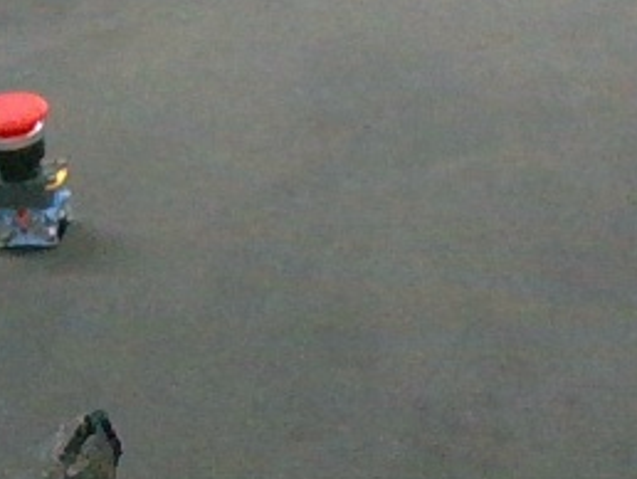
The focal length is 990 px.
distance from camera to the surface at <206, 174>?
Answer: Roughly 0.627 m
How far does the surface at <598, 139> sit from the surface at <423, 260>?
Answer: Roughly 0.202 m
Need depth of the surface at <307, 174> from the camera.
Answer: Roughly 0.625 m
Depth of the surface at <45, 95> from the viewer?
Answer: Roughly 0.745 m
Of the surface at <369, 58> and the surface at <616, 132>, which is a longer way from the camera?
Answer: The surface at <369, 58>
